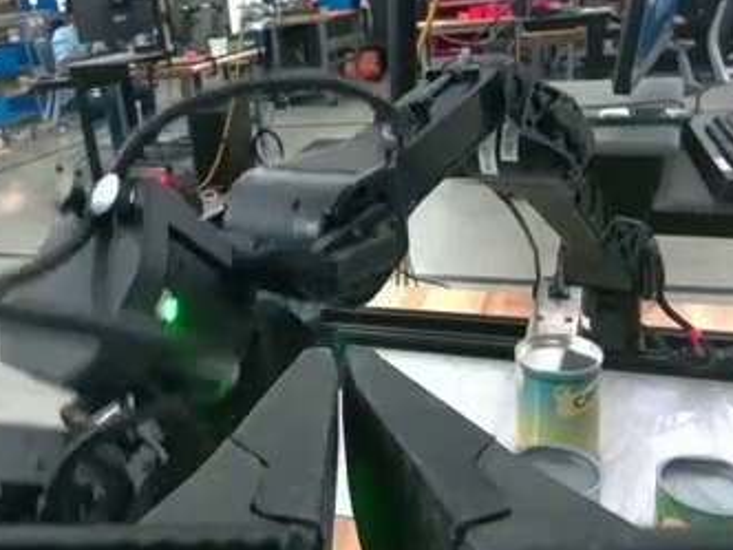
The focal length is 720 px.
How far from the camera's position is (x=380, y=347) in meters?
0.84

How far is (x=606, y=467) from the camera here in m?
0.63

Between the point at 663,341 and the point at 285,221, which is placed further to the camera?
the point at 663,341

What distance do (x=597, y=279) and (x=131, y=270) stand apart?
578 millimetres

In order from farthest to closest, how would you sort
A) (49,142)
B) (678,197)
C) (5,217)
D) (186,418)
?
(49,142) > (5,217) > (678,197) > (186,418)

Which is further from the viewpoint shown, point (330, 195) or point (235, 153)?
point (235, 153)

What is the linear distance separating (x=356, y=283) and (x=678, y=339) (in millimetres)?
580

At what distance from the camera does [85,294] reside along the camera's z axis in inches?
9.32

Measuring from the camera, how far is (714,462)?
540 mm

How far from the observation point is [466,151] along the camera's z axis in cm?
41.5

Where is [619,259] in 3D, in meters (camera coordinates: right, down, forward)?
(0.228, -0.015, 0.690)

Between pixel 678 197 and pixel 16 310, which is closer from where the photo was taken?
pixel 16 310

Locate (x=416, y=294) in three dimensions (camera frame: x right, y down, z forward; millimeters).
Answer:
(62, 26, 960)

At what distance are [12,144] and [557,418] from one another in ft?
22.24

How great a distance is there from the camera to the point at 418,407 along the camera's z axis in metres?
0.09

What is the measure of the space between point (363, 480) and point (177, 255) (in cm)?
18.2

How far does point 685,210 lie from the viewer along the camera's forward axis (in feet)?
3.44

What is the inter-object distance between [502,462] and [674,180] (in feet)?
3.82

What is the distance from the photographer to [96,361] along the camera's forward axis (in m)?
0.23

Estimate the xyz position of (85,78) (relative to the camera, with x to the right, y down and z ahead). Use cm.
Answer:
(-174.1, -121.7, 420.2)

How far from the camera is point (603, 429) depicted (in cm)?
67.6

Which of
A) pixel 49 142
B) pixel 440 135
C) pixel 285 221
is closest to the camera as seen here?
pixel 285 221

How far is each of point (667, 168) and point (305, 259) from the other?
101.4cm
